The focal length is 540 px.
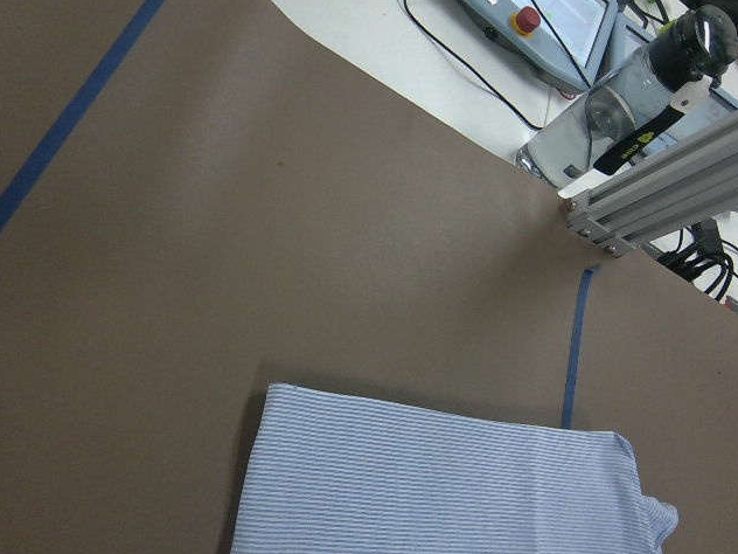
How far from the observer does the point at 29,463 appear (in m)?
0.257

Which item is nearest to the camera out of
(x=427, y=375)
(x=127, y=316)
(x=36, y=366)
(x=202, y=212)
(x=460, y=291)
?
(x=36, y=366)

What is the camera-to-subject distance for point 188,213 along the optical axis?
331 mm

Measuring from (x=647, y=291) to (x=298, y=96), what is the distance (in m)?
0.365

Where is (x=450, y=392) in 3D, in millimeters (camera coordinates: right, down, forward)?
(57, 80, 379)

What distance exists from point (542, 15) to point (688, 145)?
387mm

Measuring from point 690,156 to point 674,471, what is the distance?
0.860ft

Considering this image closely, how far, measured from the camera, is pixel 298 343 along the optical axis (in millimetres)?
338

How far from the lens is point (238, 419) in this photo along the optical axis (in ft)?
1.012

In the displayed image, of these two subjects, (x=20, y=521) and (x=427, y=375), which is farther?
(x=427, y=375)

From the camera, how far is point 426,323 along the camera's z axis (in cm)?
38.7

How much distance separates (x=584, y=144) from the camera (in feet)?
1.848

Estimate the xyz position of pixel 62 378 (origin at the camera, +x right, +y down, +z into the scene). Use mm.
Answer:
(-155, 51, 274)

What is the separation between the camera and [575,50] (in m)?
0.712

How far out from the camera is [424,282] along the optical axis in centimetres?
39.7

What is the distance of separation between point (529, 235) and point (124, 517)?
357 mm

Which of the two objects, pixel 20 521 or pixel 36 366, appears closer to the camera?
pixel 20 521

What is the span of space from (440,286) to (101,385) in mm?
233

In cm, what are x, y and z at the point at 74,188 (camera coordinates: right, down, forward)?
(-16.6, -5.0, 30.5)

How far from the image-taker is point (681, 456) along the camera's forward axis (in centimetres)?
46.7

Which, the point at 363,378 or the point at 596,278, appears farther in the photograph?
the point at 596,278

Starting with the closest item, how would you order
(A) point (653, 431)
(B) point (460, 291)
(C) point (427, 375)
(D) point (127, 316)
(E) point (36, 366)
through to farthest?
(E) point (36, 366), (D) point (127, 316), (C) point (427, 375), (B) point (460, 291), (A) point (653, 431)

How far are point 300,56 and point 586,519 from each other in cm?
40.1
